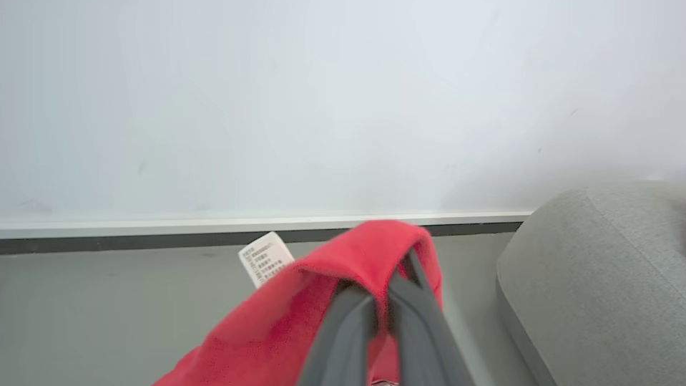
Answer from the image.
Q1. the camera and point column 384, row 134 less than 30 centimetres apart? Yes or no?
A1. No.

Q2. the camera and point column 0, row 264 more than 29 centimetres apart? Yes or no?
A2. Yes.

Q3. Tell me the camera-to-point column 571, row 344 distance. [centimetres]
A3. 45.7

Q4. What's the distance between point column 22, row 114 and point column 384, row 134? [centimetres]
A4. 53.6

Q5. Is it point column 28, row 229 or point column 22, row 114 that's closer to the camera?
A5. point column 22, row 114

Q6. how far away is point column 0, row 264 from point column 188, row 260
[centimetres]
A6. 30.4

